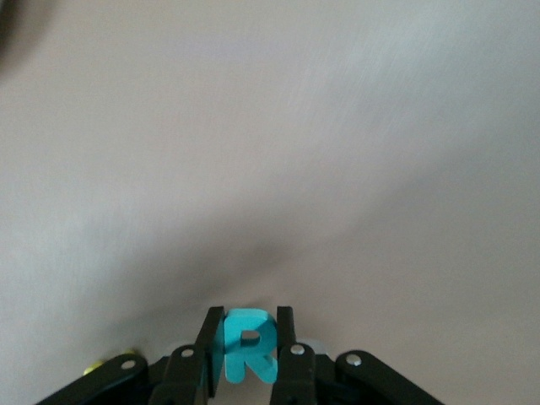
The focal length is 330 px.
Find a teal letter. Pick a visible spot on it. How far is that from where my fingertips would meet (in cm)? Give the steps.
Where the fingertips would meet: pixel (250, 322), depth: about 16.4 cm
Teal letter: pixel (242, 352), depth: about 15.3 cm
Forward = object depth - fingertip depth = 15.3 - 16.4 = -1.1 cm
Right of the fingertips: about -0.3 cm
Down from the fingertips: about 1.0 cm
Distance = sqrt(forward^2 + right^2 + down^2) = sqrt((-1.1)^2 + (-0.3)^2 + 1.0^2) = 1.5 cm
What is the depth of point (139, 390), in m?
0.104
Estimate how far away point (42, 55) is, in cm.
17.9
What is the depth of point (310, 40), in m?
0.175
